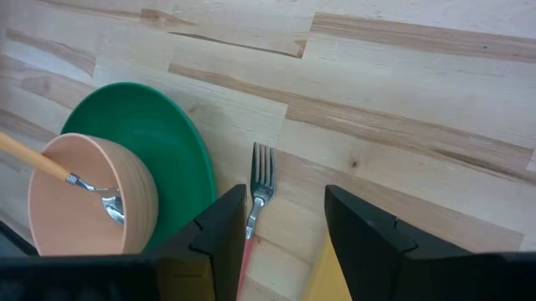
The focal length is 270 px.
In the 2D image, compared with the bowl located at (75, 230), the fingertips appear higher.
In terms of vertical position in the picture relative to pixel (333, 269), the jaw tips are further up.
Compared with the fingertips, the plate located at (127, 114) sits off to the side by 17.8 centimetres to the left.
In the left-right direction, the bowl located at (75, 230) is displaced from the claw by 24.1 centimetres to the left.
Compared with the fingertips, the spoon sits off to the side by 25.4 centimetres to the left.
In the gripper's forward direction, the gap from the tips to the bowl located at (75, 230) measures 17.5 centimetres.
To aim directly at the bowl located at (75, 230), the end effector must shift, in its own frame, down.
